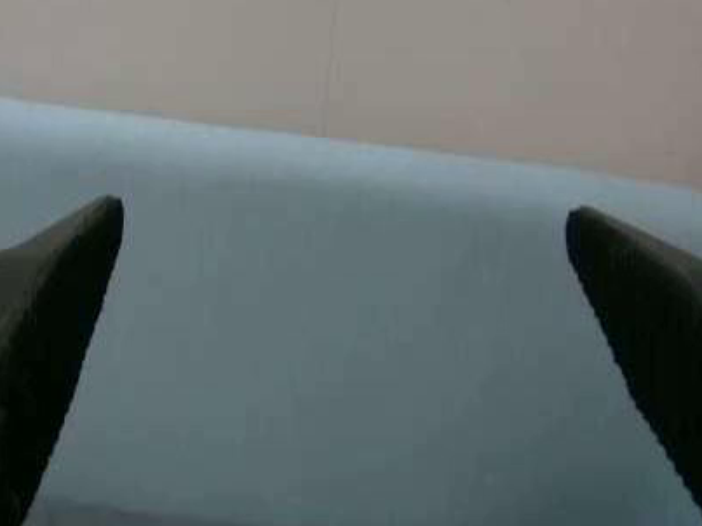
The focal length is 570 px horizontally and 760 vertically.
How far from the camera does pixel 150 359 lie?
0.399m

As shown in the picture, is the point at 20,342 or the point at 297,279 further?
the point at 297,279

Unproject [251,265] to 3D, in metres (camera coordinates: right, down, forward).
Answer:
(-0.070, 0.001, 0.390)

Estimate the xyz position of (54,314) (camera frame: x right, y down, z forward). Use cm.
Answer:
(-5.0, 0.7, 9.2)

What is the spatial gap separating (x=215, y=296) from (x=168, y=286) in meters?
0.033

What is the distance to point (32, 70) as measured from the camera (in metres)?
0.444

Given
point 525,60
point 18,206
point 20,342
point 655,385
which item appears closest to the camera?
point 20,342

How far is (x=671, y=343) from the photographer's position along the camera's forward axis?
102mm

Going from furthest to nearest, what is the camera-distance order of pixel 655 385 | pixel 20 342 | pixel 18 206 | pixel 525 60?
pixel 525 60, pixel 18 206, pixel 655 385, pixel 20 342

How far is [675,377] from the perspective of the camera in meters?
0.102

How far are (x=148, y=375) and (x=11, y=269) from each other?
0.329 m

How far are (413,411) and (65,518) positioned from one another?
0.272m

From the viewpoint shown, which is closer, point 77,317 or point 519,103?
point 77,317

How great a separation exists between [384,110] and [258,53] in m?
0.111

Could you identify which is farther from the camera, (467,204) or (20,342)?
(467,204)

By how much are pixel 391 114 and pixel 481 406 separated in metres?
0.191

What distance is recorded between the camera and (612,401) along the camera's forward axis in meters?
0.436

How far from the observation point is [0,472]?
0.254ft

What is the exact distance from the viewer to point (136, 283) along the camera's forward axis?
0.386m

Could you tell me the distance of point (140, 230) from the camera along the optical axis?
0.378m

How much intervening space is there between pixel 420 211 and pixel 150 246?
0.612ft

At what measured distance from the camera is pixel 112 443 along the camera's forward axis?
1.346 feet

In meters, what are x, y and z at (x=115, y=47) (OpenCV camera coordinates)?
(-0.194, -0.133, 0.445)
